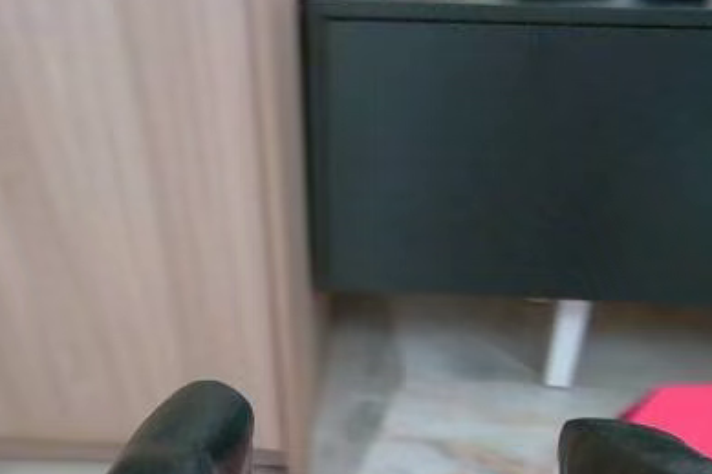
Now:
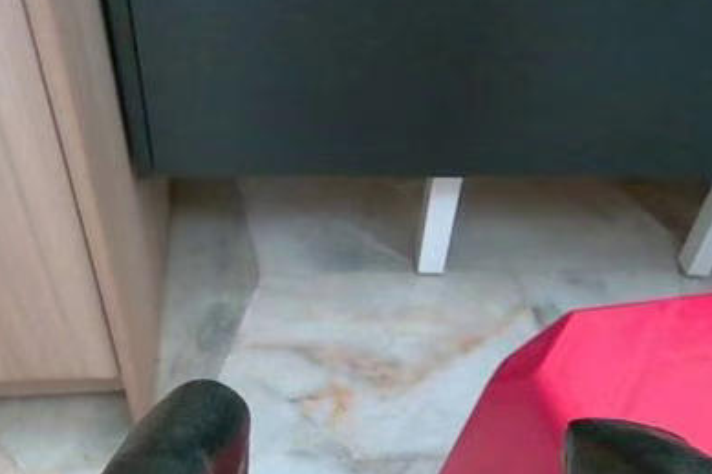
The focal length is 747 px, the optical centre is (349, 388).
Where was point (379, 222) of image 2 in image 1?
[511, 340]
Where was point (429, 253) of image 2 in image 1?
[556, 368]
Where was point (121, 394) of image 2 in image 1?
[282, 468]
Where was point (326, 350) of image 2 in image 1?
[459, 446]
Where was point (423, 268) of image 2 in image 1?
[550, 381]
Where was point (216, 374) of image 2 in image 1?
[362, 459]
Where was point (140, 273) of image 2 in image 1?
[307, 367]
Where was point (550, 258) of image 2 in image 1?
[672, 379]
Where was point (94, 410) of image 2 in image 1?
out of view
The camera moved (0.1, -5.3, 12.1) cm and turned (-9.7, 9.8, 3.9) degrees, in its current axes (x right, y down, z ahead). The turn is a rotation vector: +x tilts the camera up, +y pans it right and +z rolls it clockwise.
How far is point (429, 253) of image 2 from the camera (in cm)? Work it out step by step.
Match in image 1: (556, 368)
Lens distortion: small
Without the rotation = (556, 368) rotated by (9.7, -9.8, -3.9) degrees = (420, 232)
Shift in y = 232 − 253 = -21 px
Pixels from centre = 232 − 388 = -156 px
Depth = (focal length × move down − pixels from centre × move ahead) ÷ shift = (747 × (-5.3) − (-156) × 12.1) ÷ (-21) = (-3959.1 − (-1887.6)) ÷ (-21) = -2071.5 ÷ (-21) = 98.6 cm
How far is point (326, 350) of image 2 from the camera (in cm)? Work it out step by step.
Match in image 1: (459, 446)
Lens distortion: small
Without the rotation = (459, 446) rotated by (9.7, -9.8, -3.9) degrees = (330, 316)
Shift in y = 316 − 350 = -34 px
Pixels from centre = 316 − 388 = -72 px
Depth = (focal length × move down − pixels from centre × move ahead) ÷ shift = (747 × (-5.3) − (-72) × 12.1) ÷ (-34) = (-3959.1 − (-871.2)) ÷ (-34) = -3087.9 ÷ (-34) = 90.8 cm
